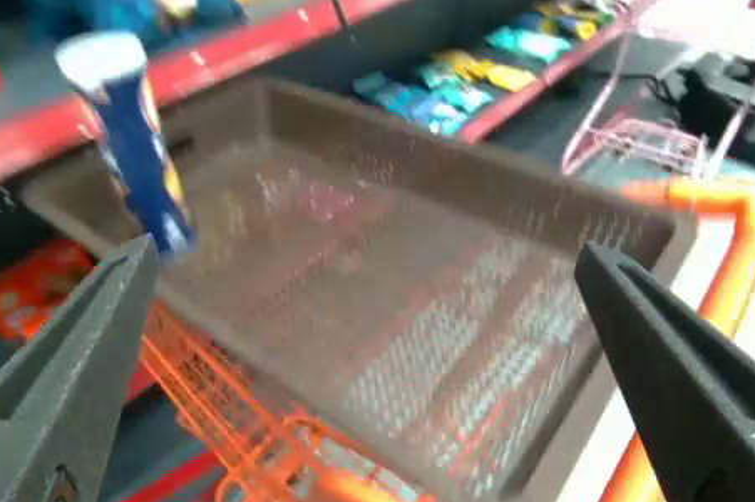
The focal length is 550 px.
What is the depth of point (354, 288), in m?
0.51
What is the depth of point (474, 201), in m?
0.56
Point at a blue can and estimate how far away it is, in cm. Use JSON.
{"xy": [102, 61], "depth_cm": 40.1}
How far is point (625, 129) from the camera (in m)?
2.21
